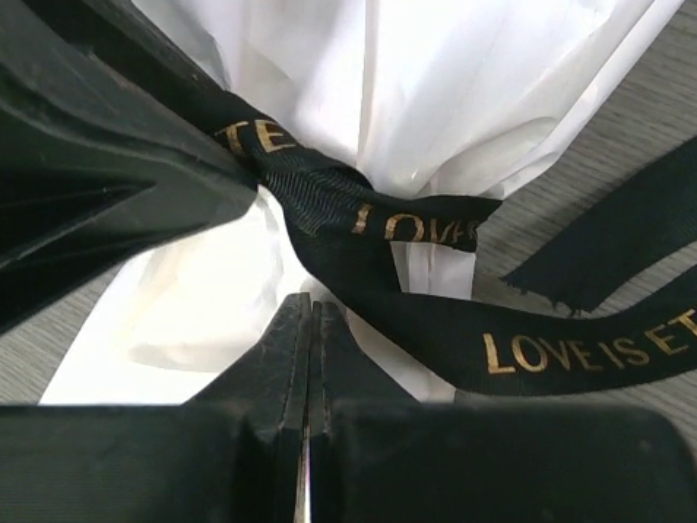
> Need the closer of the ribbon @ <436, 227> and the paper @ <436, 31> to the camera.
the paper
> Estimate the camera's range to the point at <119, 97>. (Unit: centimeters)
8.2 cm
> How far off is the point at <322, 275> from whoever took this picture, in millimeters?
138 mm
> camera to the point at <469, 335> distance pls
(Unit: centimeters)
14.4 cm
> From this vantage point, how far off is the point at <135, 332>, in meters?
0.165 m
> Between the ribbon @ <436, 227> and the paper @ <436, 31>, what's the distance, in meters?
0.045 m
